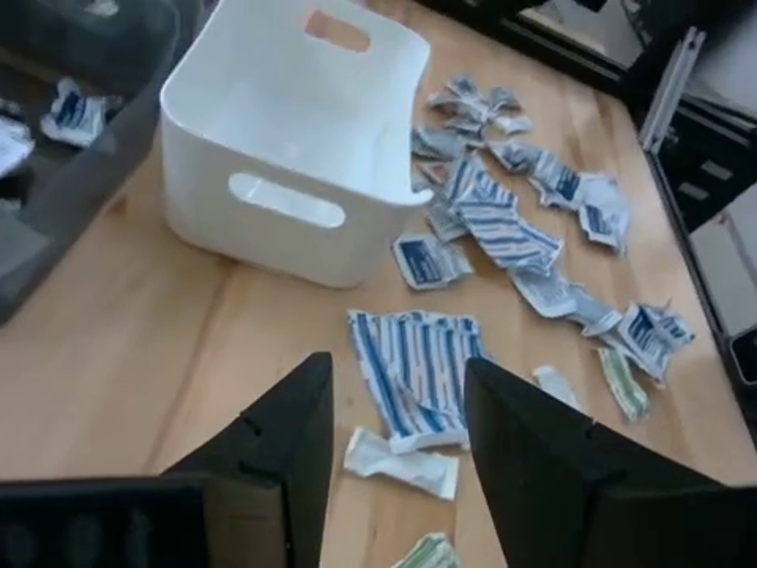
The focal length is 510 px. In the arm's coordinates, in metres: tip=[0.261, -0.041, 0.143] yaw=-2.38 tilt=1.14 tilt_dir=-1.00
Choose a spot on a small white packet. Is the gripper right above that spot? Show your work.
Small white packet: pixel (426, 470)
Going straight down, the gripper lands at: (252, 555)
Error right in the picture ≈ 0.080 m
Error up in the picture ≈ 0.046 m
Picture right, in the arm's axes = (cos(yaw), sin(yaw)) = (cos(-2.38), sin(-2.38)) = (-0.724, -0.690)
Picture up, in the arm's axes = (-sin(yaw), cos(yaw)) = (0.690, -0.724)
Move = error right · picture right + error up · picture up = 0.080 · (-0.724, -0.690) + 0.046 · (0.690, -0.724) = (-0.026, -0.089) m
Goal = tip + move = (0.261, -0.041) + (-0.026, -0.089) = (0.235, -0.130) m
Distance to move = √((-0.026)² + (-0.089)²) = 0.093 m
Lined up (within 0.02 m)? 0.093 ≥ 0.02, so no
